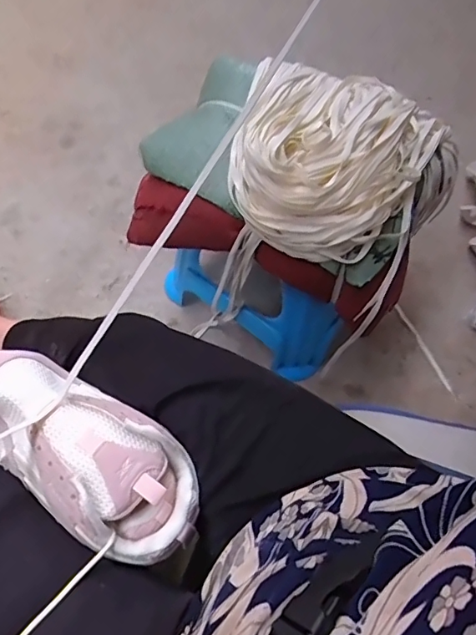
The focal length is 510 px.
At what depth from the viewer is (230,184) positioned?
616mm

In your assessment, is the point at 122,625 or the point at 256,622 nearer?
the point at 256,622

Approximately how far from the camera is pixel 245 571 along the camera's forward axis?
335 millimetres

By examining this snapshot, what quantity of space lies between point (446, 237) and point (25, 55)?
40.80 inches

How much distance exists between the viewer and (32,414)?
415mm

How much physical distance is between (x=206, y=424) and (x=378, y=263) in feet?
1.008

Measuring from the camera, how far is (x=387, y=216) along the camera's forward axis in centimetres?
61.7

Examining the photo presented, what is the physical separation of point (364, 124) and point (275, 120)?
0.108 metres

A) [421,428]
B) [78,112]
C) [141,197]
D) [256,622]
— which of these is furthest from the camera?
[78,112]

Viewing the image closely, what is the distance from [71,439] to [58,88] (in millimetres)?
966

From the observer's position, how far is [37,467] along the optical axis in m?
0.404

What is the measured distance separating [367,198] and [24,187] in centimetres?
75.5

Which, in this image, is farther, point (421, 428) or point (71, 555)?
point (421, 428)

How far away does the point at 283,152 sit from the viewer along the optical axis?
575mm

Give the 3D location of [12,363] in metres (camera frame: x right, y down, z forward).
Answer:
(-0.193, 0.040, 0.436)

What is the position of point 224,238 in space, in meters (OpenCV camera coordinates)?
(-0.018, -0.101, 0.652)

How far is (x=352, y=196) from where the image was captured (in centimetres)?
59.1

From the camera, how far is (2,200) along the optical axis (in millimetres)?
1019

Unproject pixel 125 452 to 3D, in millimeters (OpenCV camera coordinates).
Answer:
(-89, 107, 403)

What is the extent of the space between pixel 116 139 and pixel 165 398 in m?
0.741

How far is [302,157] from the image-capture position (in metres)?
0.590

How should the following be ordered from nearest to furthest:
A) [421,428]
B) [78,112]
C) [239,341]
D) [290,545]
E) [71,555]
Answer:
[290,545] < [71,555] < [421,428] < [239,341] < [78,112]

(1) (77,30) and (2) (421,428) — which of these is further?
(1) (77,30)
